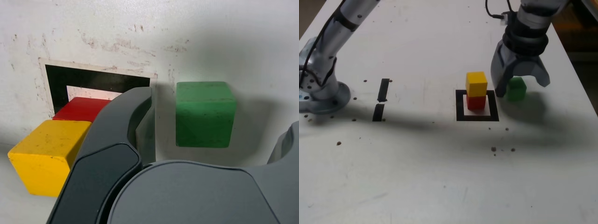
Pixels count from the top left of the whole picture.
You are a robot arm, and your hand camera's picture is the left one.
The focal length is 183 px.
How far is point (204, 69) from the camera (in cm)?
15.1
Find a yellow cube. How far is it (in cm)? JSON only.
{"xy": [46, 154], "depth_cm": 11.3}
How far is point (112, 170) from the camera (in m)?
0.066
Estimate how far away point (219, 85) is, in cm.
14.3
